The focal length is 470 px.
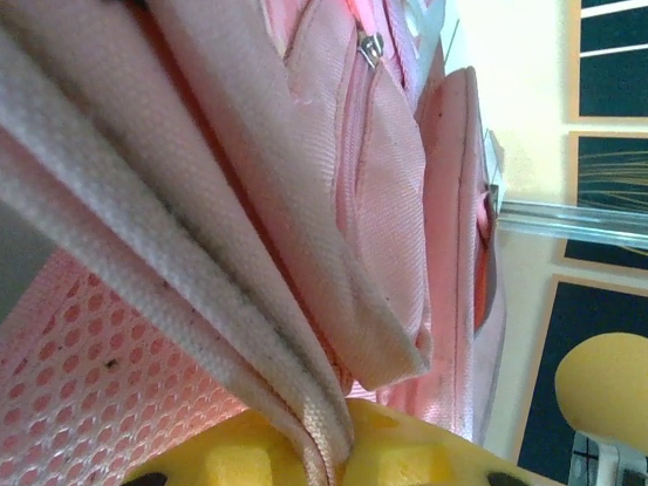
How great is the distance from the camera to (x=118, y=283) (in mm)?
63

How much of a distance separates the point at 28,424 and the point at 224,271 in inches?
1.87

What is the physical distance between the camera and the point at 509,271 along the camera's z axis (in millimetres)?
827

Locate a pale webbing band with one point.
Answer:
(168, 264)

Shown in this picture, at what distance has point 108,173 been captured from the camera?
0.059 meters

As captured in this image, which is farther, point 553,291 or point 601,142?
point 553,291

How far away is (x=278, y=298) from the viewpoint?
7.3cm

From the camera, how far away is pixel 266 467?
0.067 metres

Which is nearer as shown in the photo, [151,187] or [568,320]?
[151,187]

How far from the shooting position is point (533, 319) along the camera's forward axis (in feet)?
2.574

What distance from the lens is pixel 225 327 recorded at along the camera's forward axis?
68 millimetres

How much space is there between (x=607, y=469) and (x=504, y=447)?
542 millimetres

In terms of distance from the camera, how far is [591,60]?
487 mm

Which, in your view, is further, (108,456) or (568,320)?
(568,320)

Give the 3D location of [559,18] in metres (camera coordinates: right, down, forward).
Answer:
(0.224, -0.214, 0.452)

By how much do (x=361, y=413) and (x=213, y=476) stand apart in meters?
0.028

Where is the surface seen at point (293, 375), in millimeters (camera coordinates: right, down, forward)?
(-5, 21, 73)

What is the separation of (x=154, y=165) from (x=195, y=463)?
44mm
